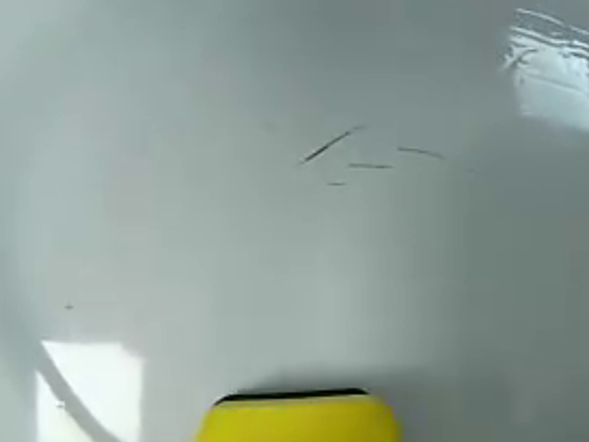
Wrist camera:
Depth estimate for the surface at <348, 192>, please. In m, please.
0.14
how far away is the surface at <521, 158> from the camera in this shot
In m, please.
0.15
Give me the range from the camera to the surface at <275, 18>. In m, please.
0.16
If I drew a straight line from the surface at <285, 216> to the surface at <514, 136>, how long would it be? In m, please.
0.09
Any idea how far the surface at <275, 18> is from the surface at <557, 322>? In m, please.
0.15
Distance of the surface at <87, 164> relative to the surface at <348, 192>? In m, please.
0.09
